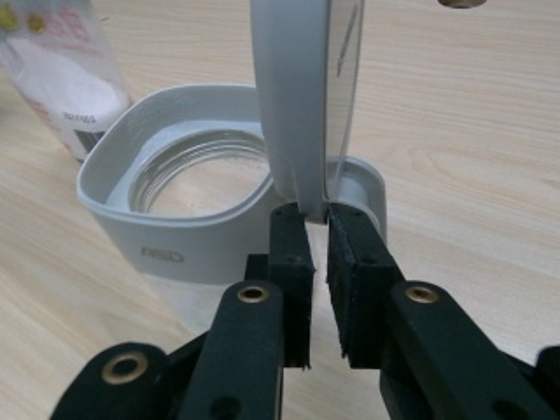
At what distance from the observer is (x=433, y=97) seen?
0.997ft

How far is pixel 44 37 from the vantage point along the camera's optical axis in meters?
0.20

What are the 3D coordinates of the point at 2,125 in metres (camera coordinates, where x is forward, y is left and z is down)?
(0.375, 0.274, -0.084)

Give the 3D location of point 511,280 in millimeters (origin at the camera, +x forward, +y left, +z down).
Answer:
(195, -120, 37)

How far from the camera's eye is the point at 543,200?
22.4 centimetres

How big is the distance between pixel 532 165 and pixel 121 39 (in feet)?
1.52

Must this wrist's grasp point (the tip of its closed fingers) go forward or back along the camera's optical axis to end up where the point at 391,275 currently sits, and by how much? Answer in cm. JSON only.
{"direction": "back", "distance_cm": 3.8}

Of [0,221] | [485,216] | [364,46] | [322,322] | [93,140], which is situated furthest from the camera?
[364,46]

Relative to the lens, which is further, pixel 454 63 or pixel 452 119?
pixel 454 63

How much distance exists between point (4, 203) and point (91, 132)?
121 mm

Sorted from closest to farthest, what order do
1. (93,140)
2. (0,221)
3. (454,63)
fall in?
(93,140) → (0,221) → (454,63)

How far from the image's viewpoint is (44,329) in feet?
0.71

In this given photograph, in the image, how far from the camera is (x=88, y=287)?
0.761 ft

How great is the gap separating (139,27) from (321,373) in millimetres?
481

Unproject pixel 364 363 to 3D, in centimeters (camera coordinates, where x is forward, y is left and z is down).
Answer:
(7.7, -1.7, 3.1)

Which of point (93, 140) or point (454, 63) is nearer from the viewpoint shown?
point (93, 140)

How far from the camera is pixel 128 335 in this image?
20.8 centimetres

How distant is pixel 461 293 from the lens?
7.68 inches

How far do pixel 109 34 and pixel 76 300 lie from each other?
1.294ft

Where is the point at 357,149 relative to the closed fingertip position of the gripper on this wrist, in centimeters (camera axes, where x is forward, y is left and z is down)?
(16.4, -4.7, -5.0)

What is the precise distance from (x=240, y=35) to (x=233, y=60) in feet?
0.17

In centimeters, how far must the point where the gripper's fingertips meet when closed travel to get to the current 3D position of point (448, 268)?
12.7

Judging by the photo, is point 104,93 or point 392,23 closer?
point 104,93

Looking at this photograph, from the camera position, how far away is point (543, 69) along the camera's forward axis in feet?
1.01

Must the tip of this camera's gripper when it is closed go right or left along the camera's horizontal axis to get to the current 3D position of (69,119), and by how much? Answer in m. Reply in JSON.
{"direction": "left", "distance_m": 0.142}

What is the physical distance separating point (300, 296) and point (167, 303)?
0.529 feet

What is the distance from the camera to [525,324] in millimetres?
180
